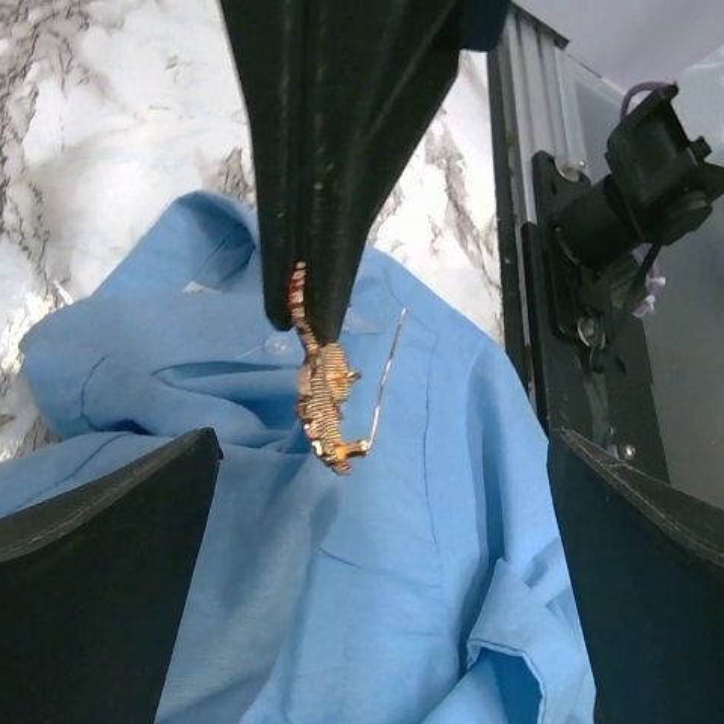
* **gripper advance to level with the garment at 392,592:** 0.8 inches.
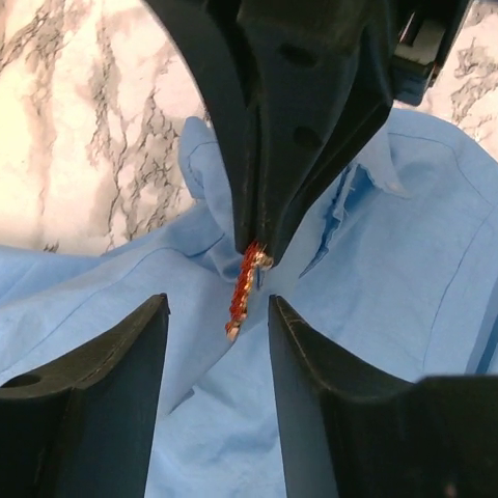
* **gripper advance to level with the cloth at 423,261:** 4.6 inches.
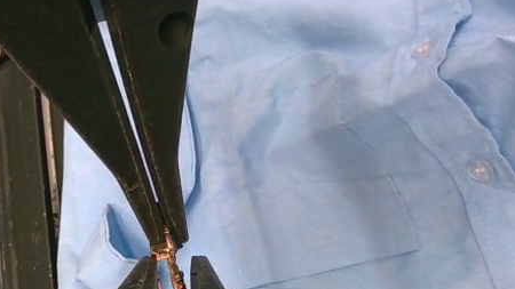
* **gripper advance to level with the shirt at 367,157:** 4.3 inches.
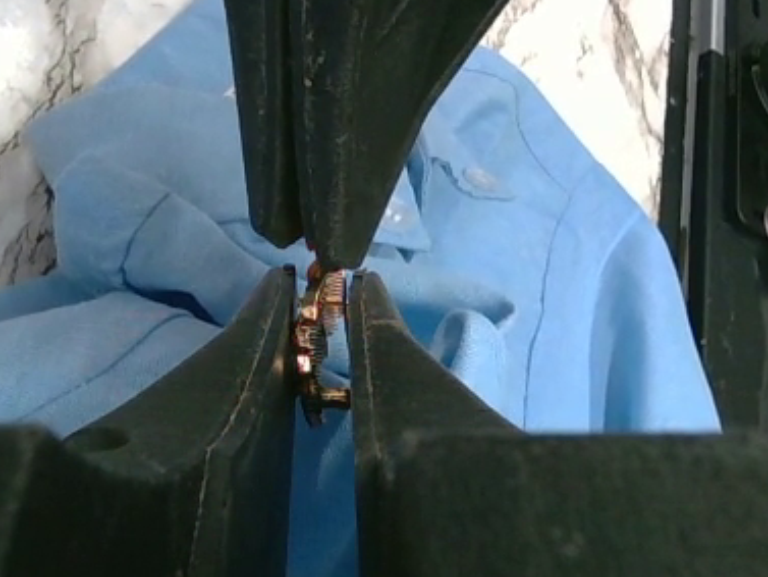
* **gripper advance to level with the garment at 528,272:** 4.1 inches.
